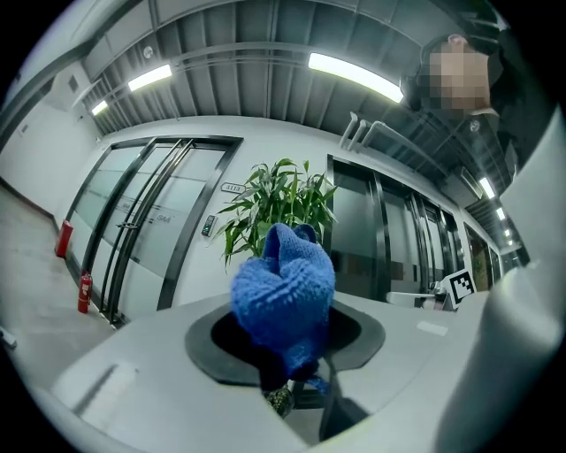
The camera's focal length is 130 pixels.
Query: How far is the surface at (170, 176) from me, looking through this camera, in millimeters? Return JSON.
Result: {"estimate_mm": 1364}
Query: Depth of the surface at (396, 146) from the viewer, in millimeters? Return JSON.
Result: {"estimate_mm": 1678}
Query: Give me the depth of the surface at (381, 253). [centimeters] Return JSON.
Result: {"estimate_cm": 116.4}
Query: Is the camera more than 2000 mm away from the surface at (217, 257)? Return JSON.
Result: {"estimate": false}
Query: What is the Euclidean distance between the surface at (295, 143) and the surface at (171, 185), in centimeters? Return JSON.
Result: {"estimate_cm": 169.4}
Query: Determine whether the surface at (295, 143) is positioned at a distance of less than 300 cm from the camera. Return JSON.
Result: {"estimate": true}
